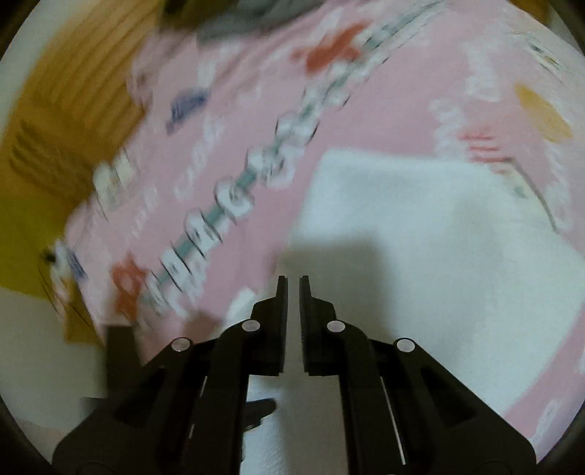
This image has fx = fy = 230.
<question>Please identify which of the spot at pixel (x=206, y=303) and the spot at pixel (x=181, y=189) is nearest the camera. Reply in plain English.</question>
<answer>In the depth comparison of the spot at pixel (x=206, y=303) and the spot at pixel (x=181, y=189), the closer one is the spot at pixel (x=206, y=303).</answer>
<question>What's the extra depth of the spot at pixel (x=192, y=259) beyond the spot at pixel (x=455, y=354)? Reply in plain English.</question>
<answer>The front-to-back separation from the spot at pixel (x=455, y=354) back to the spot at pixel (x=192, y=259) is 13.2 cm.</answer>
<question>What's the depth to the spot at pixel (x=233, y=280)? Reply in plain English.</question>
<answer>The depth of the spot at pixel (x=233, y=280) is 24.8 cm.</answer>
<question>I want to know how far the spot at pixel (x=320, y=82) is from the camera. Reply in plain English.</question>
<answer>The estimated depth of the spot at pixel (x=320, y=82) from the camera is 29.4 cm.</answer>
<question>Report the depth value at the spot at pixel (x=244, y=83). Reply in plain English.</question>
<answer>From the viewpoint of this photo, the spot at pixel (x=244, y=83) is 35.8 cm away.</answer>
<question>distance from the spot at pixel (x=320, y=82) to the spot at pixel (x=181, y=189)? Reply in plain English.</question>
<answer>Going straight from the spot at pixel (x=320, y=82) to the spot at pixel (x=181, y=189) covers 27.5 cm.</answer>
